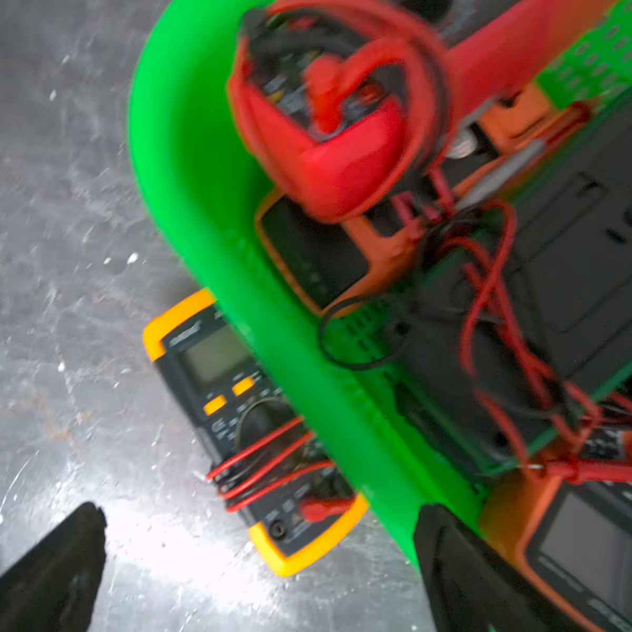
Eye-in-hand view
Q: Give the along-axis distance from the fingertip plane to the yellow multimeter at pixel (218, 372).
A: About 9.0 centimetres
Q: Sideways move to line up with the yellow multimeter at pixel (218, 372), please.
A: Left by 2.7 centimetres
